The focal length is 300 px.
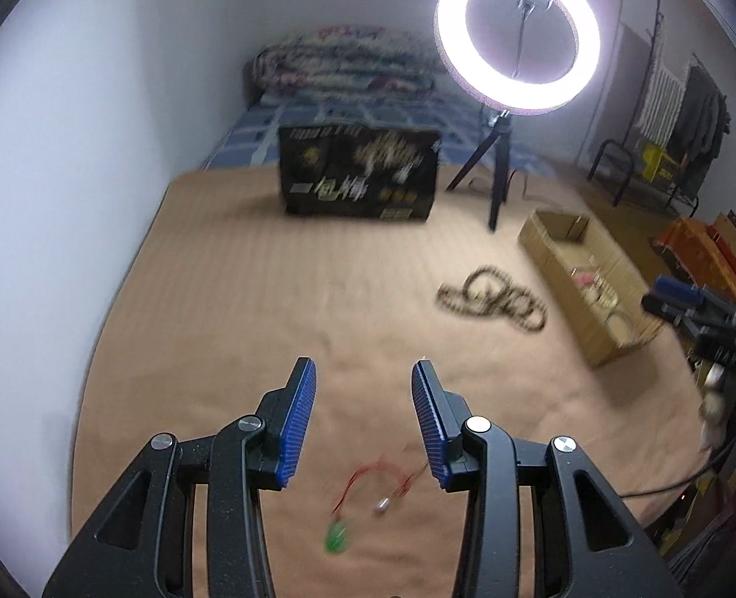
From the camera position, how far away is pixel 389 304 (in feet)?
1.17

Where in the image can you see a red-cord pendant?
(336, 537)

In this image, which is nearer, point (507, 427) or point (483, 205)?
point (507, 427)

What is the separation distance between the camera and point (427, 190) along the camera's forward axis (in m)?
0.43

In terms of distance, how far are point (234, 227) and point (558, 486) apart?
47.9cm

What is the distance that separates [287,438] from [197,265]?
37.4 cm

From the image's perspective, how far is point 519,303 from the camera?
0.37 meters

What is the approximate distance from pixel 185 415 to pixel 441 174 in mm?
617

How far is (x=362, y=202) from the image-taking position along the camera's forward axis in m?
0.44

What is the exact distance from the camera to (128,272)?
360 millimetres

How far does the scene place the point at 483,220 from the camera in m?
0.49

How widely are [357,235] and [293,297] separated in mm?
143

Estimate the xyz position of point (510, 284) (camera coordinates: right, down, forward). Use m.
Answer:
(0.199, -0.020, 0.384)

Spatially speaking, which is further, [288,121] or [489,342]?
[288,121]

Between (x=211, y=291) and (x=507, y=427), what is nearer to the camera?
(x=507, y=427)

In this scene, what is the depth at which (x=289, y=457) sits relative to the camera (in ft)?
0.24

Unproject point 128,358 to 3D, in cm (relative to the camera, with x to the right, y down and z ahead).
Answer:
(-28.5, 7.3, 26.7)

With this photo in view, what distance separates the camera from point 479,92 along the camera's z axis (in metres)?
0.35
